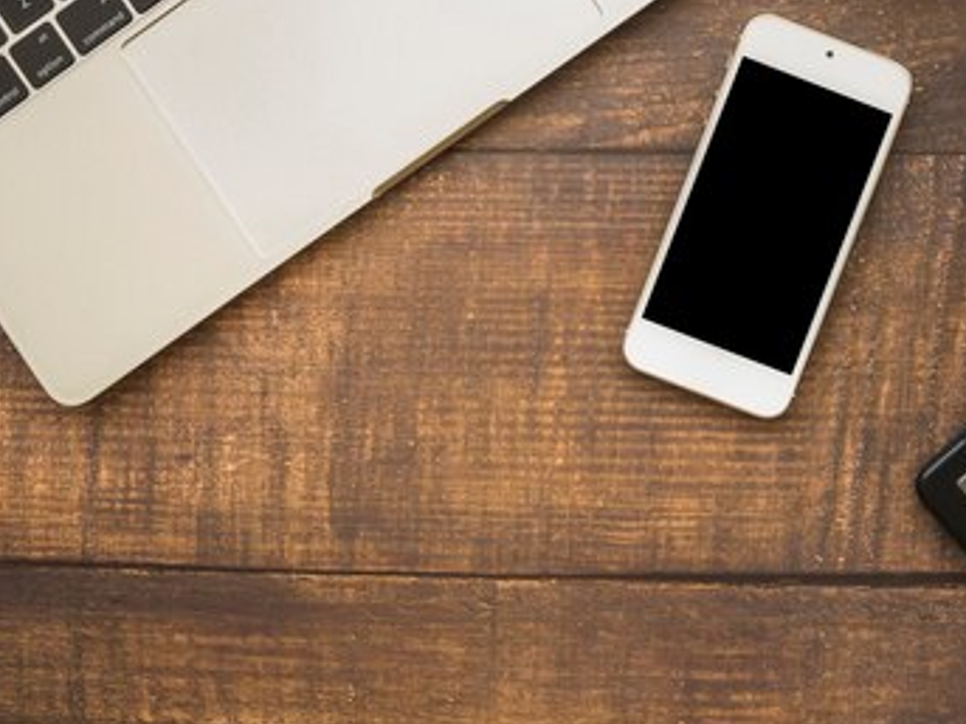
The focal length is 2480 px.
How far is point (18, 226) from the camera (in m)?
0.785
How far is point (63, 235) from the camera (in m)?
0.785
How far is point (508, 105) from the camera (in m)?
0.808
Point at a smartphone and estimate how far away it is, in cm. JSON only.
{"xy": [767, 215], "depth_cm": 80.4}
